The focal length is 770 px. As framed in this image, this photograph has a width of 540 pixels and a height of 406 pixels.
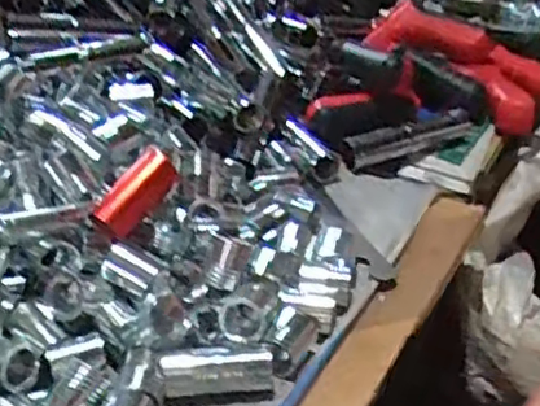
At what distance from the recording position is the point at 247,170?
2.126 feet

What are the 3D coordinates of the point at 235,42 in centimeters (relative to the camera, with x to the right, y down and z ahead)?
(-3.4, -15.6, 76.6)

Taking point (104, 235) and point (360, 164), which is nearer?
point (104, 235)

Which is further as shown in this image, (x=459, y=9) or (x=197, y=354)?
(x=459, y=9)

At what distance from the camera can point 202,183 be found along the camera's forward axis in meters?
0.558

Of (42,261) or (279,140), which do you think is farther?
(279,140)

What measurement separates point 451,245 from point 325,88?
0.256m

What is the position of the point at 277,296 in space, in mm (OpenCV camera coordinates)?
(5, 60, 498)

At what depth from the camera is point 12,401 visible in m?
0.437

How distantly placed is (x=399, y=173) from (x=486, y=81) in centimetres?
15.1

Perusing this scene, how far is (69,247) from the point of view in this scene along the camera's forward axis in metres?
0.506

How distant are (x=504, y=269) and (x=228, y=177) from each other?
26.3 cm

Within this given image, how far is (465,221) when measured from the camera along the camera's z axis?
2.072ft

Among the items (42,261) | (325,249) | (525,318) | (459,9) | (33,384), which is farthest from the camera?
(459,9)

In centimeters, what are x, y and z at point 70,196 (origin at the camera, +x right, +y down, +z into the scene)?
(-13.5, -0.4, 52.6)

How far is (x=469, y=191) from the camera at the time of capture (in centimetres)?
69.8

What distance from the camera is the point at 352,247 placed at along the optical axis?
1.866ft

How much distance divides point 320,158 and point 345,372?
229 mm

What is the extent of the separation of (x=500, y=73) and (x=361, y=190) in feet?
0.767

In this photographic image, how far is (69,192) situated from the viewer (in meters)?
0.526

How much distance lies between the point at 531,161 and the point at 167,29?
1.261ft

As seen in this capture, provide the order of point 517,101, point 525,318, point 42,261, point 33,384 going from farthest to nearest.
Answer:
point 517,101, point 525,318, point 42,261, point 33,384

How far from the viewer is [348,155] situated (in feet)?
2.235
